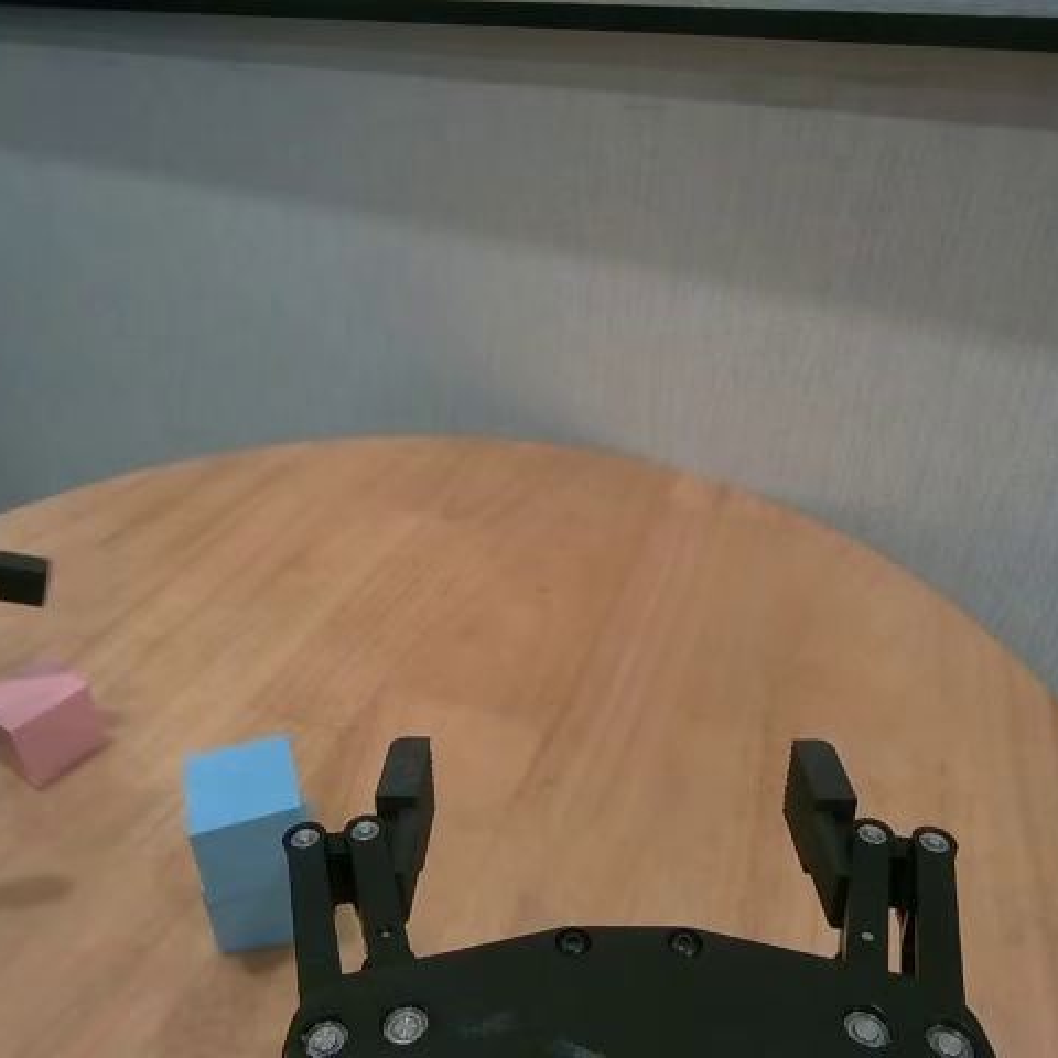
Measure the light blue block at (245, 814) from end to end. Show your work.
Physical span ≈ 4.3 cm
Endpoints: (230, 746), (263, 889)
Span in pixels = sqrt((263 - 230)^2 + (889 - 746)^2) = 147 px
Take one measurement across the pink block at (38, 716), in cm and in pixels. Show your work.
Physical span ≈ 4.0 cm
Endpoints: (18, 676), (65, 771)
Span in pixels = sqrt((65 - 18)^2 + (771 - 676)^2) = 106 px
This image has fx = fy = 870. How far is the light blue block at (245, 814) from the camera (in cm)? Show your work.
Distance from the camera = focal length * physical span / span in pixels = 870 * 4.3 / 147 = 25.4 cm
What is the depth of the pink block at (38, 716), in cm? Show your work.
Distance from the camera = focal length * physical span / span in pixels = 870 * 4.0 / 106 = 32.8 cm
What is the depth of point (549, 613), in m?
0.416
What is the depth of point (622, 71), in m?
0.455
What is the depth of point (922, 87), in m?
0.382
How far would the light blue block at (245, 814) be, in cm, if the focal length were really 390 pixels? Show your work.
Distance from the camera = focal length * physical span / span in pixels = 390 * 4.3 / 147 = 11.4 cm
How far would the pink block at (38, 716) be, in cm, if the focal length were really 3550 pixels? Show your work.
Distance from the camera = focal length * physical span / span in pixels = 3550 * 4.0 / 106 = 134.0 cm
